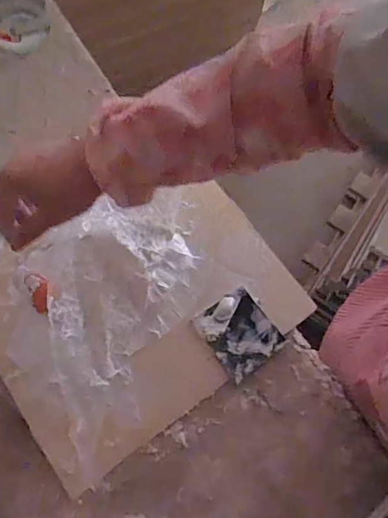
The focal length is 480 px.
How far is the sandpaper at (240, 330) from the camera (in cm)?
55.0
